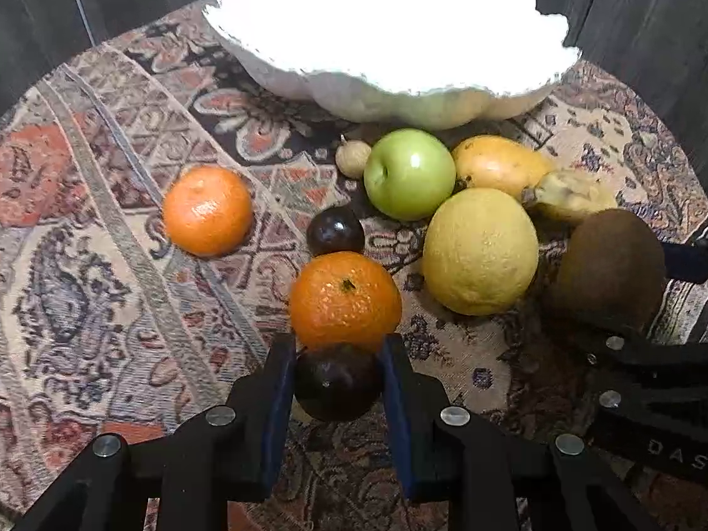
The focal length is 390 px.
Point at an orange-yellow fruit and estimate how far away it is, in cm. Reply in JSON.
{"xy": [207, 207], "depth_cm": 17.4}
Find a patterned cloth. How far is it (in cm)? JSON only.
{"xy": [75, 325], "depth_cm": 16.7}
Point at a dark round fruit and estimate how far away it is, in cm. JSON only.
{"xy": [339, 379], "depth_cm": 10.6}
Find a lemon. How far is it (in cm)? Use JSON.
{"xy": [482, 243], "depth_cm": 14.7}
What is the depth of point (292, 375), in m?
0.106
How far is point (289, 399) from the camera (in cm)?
9.8
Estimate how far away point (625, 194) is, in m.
0.223
